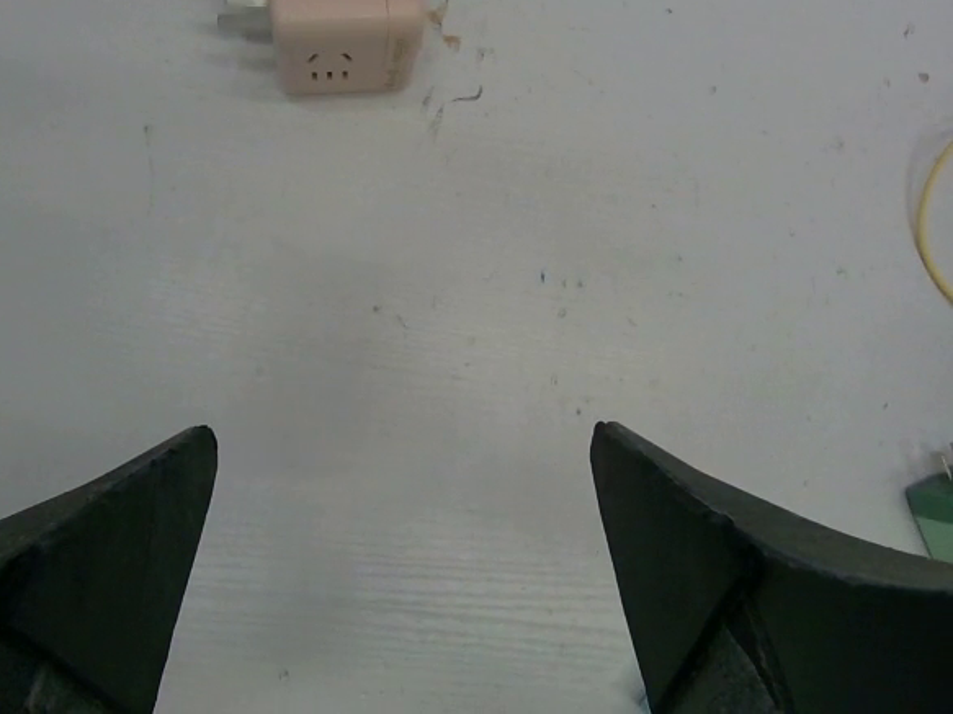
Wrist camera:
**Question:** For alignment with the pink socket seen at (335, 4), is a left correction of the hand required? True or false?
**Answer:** true

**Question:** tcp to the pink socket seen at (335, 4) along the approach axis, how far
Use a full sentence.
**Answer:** The pink socket seen at (335, 4) lies ahead of the gripper tips, along the gripper axis, by 16.2 cm.

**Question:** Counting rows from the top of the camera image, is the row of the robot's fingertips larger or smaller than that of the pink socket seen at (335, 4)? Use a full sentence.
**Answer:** The row number is larger for the robot's fingertips.

